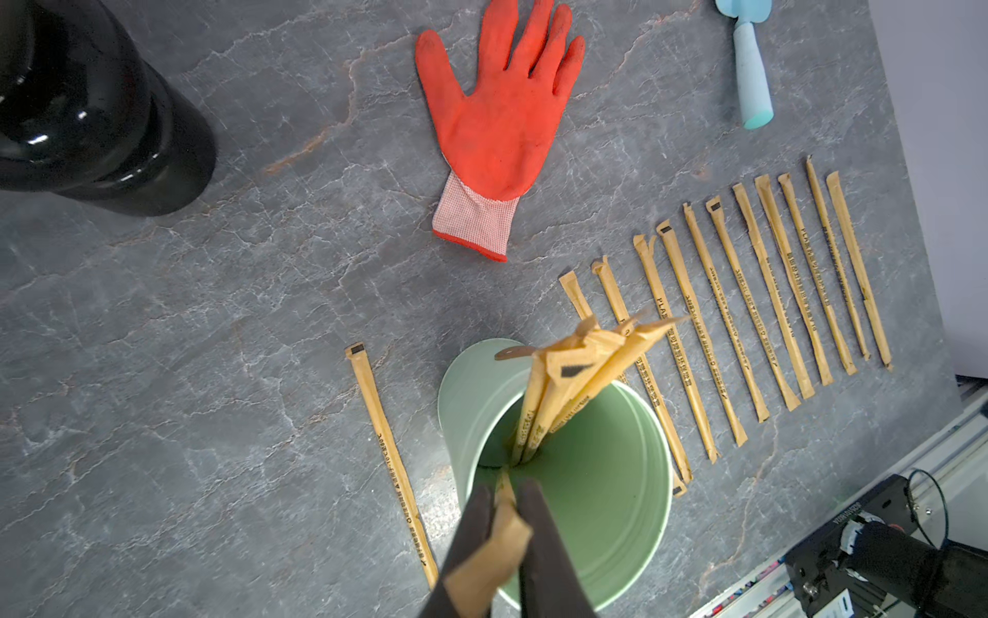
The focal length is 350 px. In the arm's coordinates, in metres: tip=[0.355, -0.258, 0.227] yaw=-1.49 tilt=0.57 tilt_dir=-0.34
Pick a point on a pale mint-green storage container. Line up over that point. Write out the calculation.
Pale mint-green storage container: at (613, 480)
Going straight down, the gripper lands at: (464, 434)
Offset right in the image: about 0.096 m
Offset up in the image: about -0.044 m
Image right, in the arm's axes = (cos(yaw), sin(yaw)) = (cos(-1.49), sin(-1.49)) = (0.081, -0.997)
Image up, in the arm's axes = (-sin(yaw), cos(yaw)) = (0.997, 0.081)
Move = offset right * image right + offset up * image up = 0.096 * (0.081, -0.997) + (-0.044) * (0.997, 0.081) = (-0.036, -0.099) m
New position = tip + move = (0.355, -0.258) + (-0.036, -0.099) = (0.319, -0.357) m
Length of the move = sqrt((-0.036)^2 + (-0.099)^2) = 0.105 m
Already lined up (within 0.02 m)? 0.105 >= 0.02, so no
